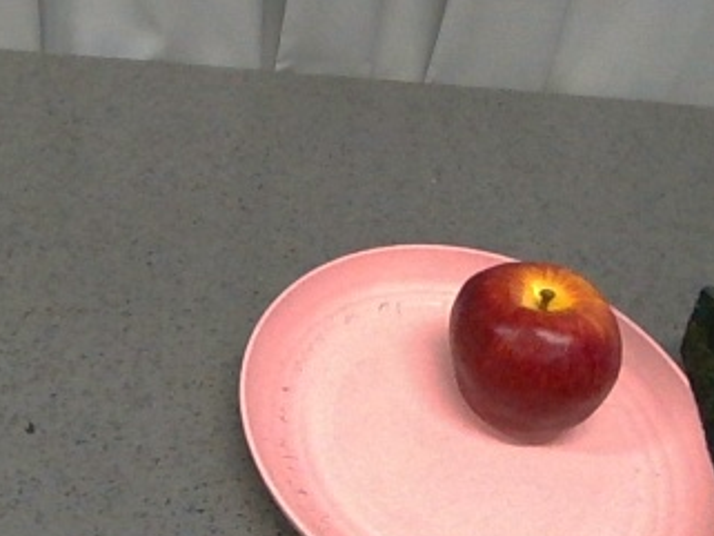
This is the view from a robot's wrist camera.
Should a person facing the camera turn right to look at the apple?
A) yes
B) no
B)
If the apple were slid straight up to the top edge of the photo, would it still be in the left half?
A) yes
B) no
B)
